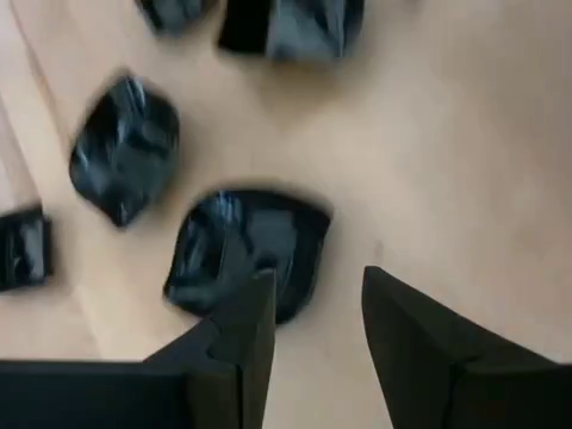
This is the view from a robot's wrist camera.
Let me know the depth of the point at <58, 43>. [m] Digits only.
0.324

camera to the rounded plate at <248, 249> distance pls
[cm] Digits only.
21.9

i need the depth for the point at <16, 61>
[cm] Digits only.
33.5

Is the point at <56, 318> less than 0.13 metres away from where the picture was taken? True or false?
false

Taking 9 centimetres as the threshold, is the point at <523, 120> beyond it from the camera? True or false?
true

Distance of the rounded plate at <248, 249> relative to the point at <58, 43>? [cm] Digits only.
26.1

